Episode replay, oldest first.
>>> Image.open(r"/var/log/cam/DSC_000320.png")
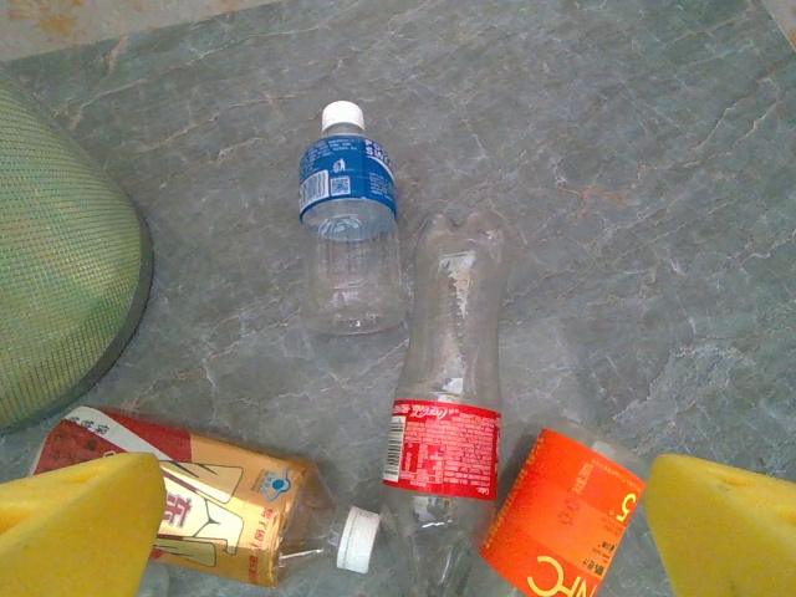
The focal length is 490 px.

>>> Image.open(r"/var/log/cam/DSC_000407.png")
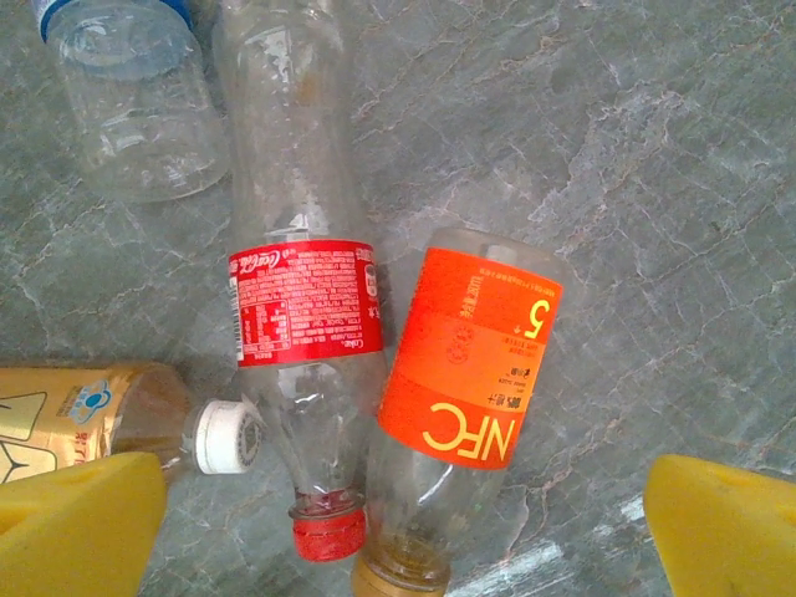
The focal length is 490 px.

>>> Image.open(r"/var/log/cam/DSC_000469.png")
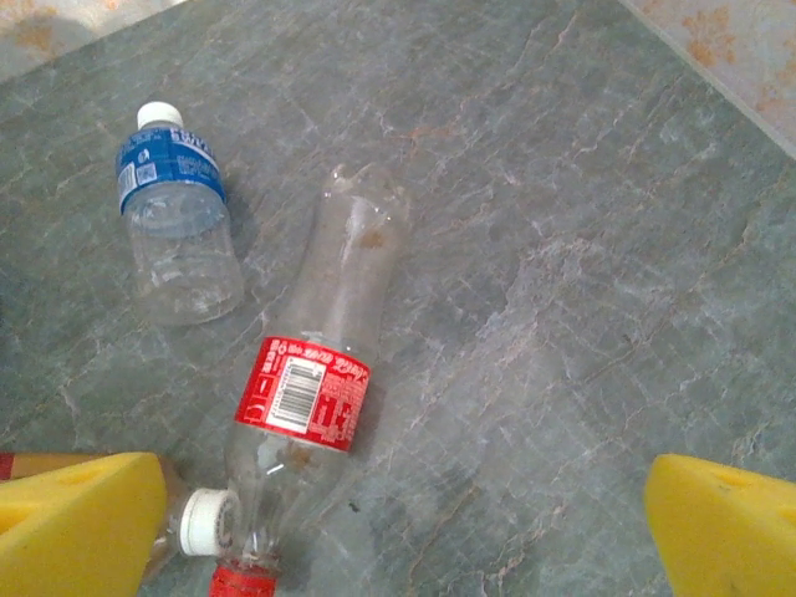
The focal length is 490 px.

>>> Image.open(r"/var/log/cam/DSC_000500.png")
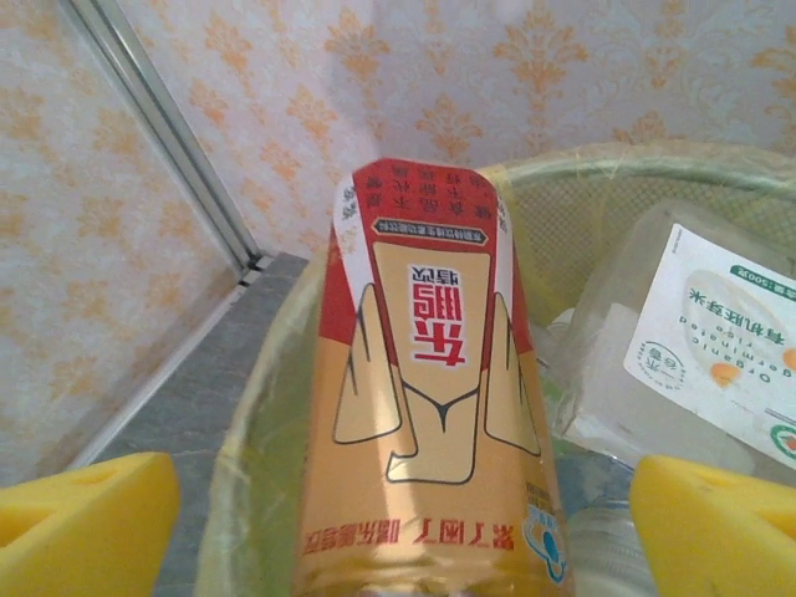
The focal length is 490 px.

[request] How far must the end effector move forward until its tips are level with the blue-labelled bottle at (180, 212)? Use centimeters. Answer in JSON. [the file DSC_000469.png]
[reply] {"result_cm": 21.5}
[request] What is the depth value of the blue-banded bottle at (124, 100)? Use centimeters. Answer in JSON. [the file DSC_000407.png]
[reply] {"result_cm": 19.8}
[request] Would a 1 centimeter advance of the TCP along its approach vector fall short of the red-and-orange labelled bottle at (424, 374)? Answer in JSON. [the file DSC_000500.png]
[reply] {"result": true}
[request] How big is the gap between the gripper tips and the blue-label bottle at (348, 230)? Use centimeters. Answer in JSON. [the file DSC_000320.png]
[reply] {"result_cm": 21.3}
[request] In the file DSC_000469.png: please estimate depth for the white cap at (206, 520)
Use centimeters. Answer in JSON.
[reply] {"result_cm": 23.0}
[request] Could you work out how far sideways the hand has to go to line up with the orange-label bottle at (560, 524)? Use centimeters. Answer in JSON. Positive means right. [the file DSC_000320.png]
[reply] {"right_cm": 7.6}
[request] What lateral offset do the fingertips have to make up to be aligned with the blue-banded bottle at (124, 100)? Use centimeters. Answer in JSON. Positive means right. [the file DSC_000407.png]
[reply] {"right_cm": -11.5}
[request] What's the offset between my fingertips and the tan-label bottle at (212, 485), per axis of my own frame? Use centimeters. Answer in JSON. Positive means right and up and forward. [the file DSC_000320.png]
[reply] {"right_cm": -9.7, "up_cm": -12.1, "forward_cm": 10.9}
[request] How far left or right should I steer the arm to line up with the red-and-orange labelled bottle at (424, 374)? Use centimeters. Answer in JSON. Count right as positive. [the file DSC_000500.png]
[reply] {"right_cm": 0.5}
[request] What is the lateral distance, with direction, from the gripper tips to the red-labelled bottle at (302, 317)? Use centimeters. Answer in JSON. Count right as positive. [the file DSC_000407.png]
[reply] {"right_cm": -3.8}
